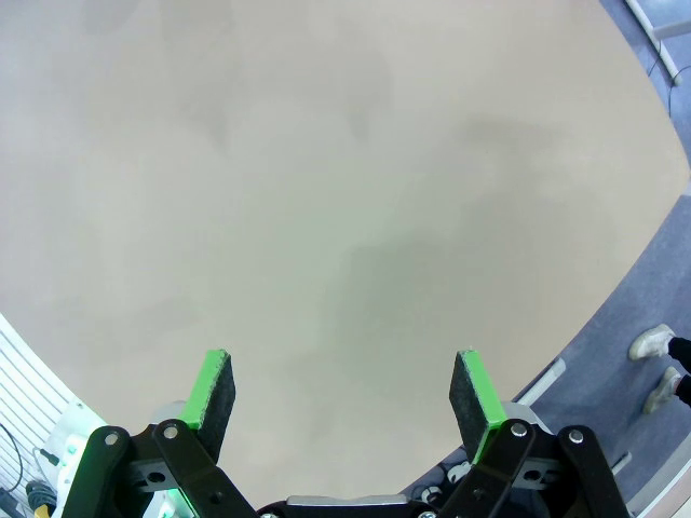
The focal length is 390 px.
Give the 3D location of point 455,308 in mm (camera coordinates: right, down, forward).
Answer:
(87, 33, 306)

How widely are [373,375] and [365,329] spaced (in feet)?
0.136

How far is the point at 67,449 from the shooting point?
406 millimetres

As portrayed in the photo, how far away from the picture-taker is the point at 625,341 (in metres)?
1.377

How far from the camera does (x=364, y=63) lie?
0.838ft

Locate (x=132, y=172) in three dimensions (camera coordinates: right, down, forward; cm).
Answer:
(-15.8, -7.0, 25.3)

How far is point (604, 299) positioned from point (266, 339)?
0.316 meters

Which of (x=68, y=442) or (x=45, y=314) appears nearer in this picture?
(x=45, y=314)

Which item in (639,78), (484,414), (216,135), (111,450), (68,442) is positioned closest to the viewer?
(111,450)

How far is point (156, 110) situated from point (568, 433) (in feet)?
0.979

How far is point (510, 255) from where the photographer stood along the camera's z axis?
301 mm

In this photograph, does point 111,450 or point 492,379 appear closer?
point 111,450

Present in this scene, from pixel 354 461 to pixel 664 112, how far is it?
1.545 ft

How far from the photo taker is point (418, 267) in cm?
29.5

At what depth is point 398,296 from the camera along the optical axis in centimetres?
29.8

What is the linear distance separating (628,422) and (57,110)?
2.295 meters

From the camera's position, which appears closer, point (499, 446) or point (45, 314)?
point (499, 446)

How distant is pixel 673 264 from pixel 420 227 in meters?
1.754

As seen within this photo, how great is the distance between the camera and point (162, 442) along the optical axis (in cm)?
8.1

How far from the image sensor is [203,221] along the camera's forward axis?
0.879 feet

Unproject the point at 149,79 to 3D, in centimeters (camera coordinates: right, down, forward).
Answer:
(-14.5, -13.8, 23.9)

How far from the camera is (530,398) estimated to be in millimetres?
1346

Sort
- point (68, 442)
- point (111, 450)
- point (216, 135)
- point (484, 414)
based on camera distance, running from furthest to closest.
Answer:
point (68, 442) → point (216, 135) → point (484, 414) → point (111, 450)
